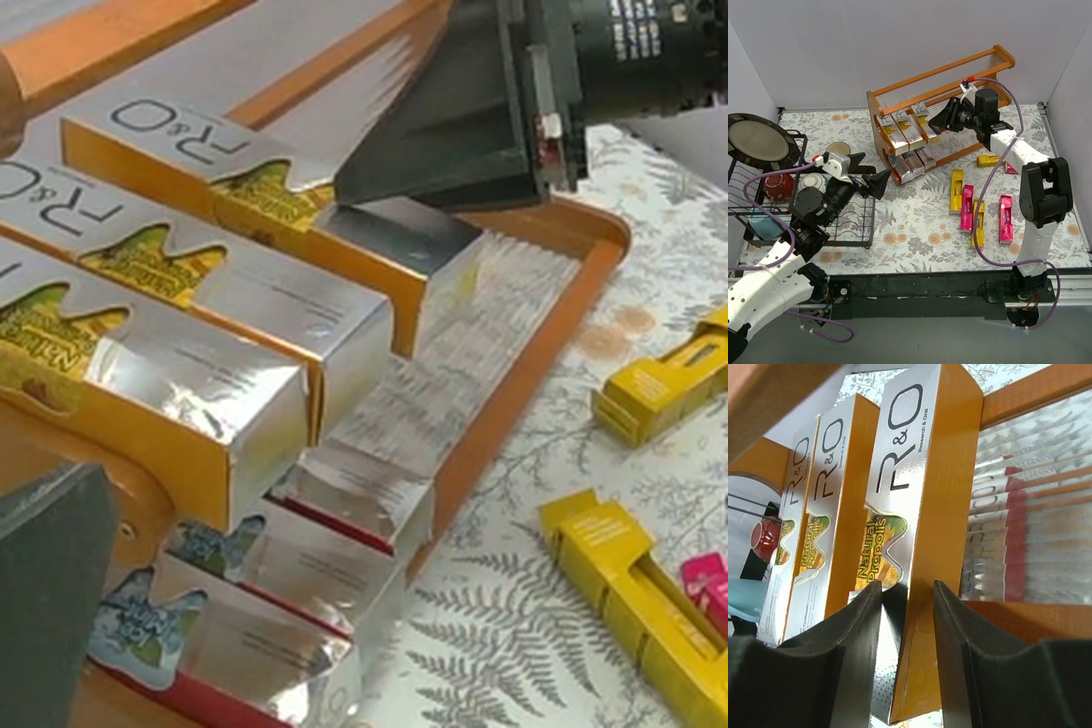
the table seen at (x=489, y=613) depth	0.518 m.
distance from camera to the point at (x=341, y=203)	0.422 m.
depth of the point at (x=85, y=330)	0.350 m.
range to the point at (x=349, y=521)	0.473 m.
